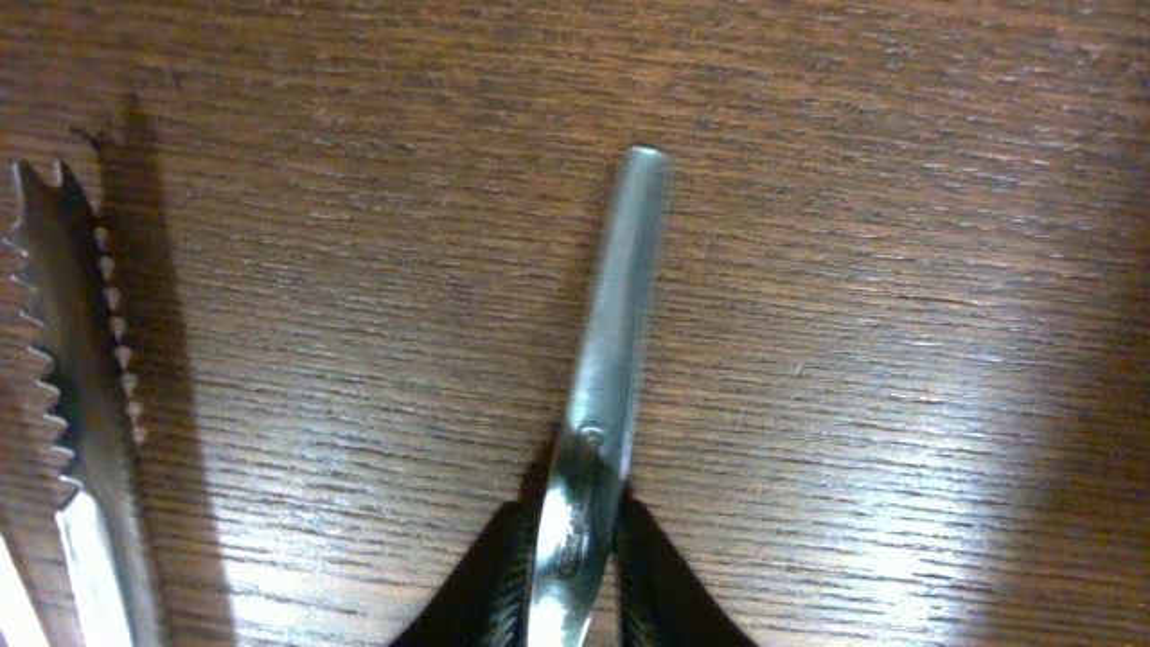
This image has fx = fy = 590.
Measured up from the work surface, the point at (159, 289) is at 0 centimetres.
